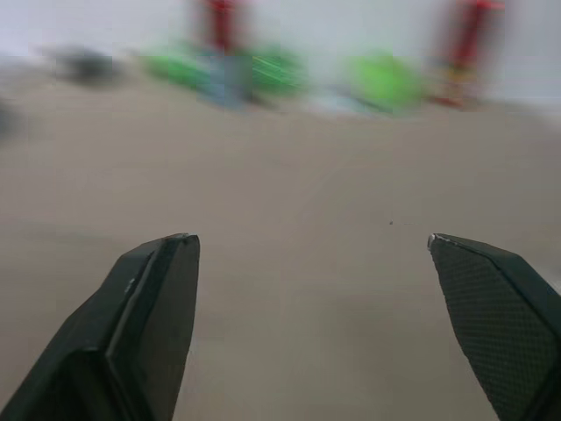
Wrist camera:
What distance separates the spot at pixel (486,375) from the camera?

3 inches

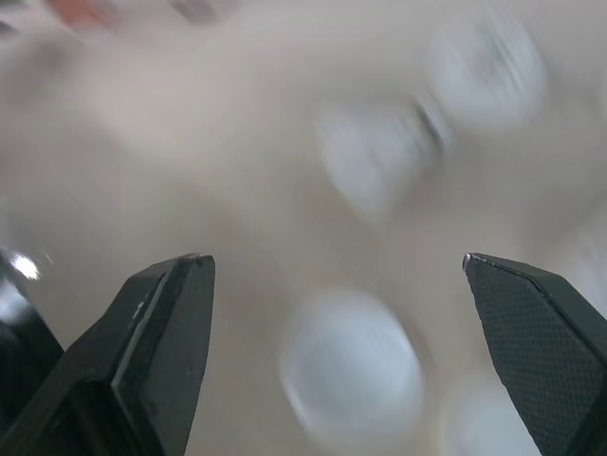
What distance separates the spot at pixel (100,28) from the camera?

21 inches

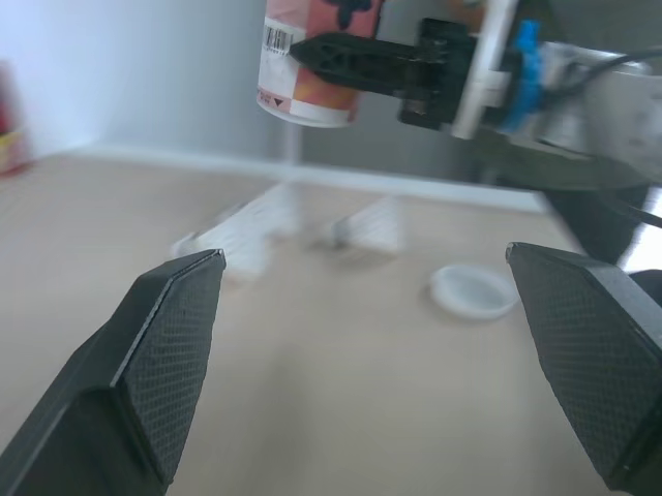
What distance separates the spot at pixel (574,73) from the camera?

9 inches

